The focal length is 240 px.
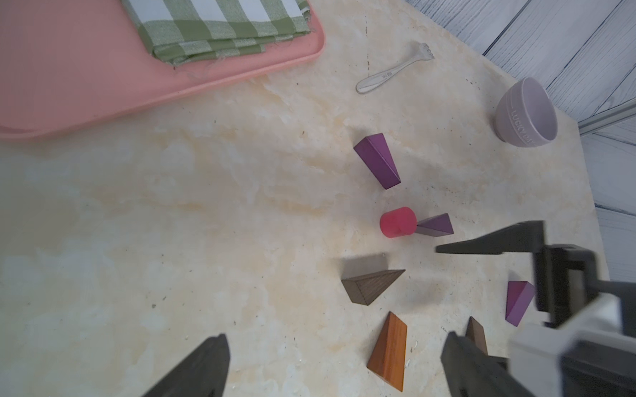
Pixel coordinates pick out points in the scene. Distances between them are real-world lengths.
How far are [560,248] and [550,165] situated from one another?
20.01 inches

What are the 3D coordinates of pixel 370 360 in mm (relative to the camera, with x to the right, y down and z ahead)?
(54, 155, 237)

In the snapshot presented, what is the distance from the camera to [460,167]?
0.37 metres

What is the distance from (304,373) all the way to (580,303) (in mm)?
211

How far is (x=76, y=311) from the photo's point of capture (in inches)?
6.51

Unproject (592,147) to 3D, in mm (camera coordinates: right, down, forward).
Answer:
(722, -127, 603)

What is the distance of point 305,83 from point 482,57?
0.43m

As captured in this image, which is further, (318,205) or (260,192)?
(318,205)

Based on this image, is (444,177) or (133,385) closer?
(133,385)

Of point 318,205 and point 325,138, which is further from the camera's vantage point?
point 325,138

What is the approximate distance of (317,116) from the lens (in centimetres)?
28.1

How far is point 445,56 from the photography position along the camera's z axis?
428 millimetres

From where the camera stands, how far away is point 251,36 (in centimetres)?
24.8

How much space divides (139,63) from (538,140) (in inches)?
21.19

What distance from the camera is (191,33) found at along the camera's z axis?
221mm

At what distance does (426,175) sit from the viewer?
0.34m

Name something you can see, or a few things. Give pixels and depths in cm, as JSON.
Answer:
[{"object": "pink cylinder", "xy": [397, 221], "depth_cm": 25.7}, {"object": "purple wedge", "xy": [437, 225], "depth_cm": 28.3}]

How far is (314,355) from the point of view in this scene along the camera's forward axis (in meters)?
0.22
